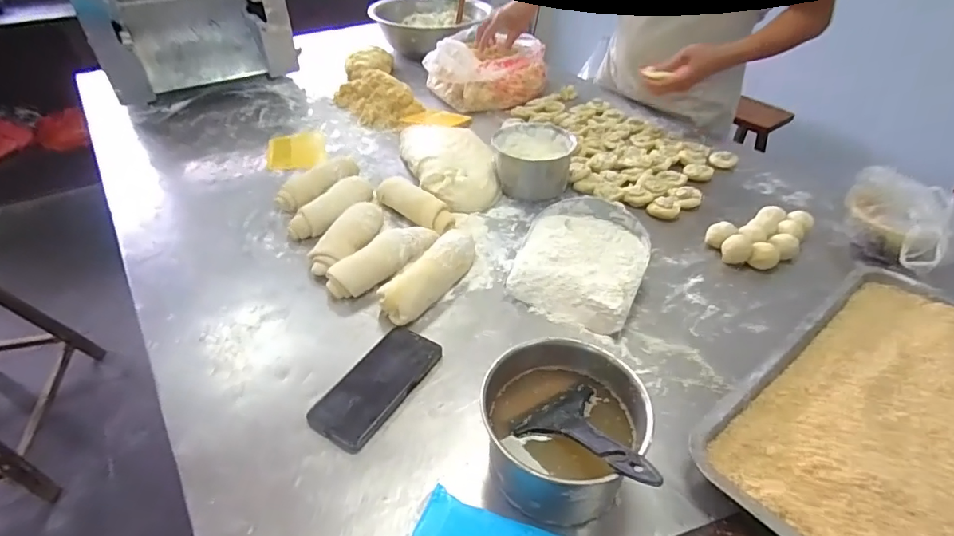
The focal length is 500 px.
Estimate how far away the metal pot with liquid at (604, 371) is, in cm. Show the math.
Edge pixels: (567, 338), (567, 526)
True size ~ 18.8 cm
Apparent size = 526 - 338 = 188 px
Depth = focal length * true size / apparent size = 500 * 18.8 / 188 = 50.0 cm
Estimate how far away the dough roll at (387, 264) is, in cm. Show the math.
Edge pixels: (332, 295), (430, 229)
True size ~ 17.9 cm
Apparent size = sqrt((430 - 332)**2 + (295 - 229)**2) = 118 px
Depth = focal length * true size / apparent size = 500 * 17.9 / 118 = 75.8 cm
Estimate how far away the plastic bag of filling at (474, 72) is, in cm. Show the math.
Edge pixels: (421, 64), (546, 65)
True size ~ 33.5 cm
Apparent size = sqrt((546 - 421)**2 + (65 - 64)**2) = 125 px
Depth = focal length * true size / apparent size = 500 * 33.5 / 125 = 134.0 cm
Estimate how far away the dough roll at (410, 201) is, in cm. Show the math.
Edge pixels: (380, 183), (452, 226)
True size ~ 14.7 cm
Apparent size = sqrt((452 - 380)**2 + (226 - 183)**2) = 84 px
Depth = focal length * true size / apparent size = 500 * 14.7 / 84 = 87.5 cm
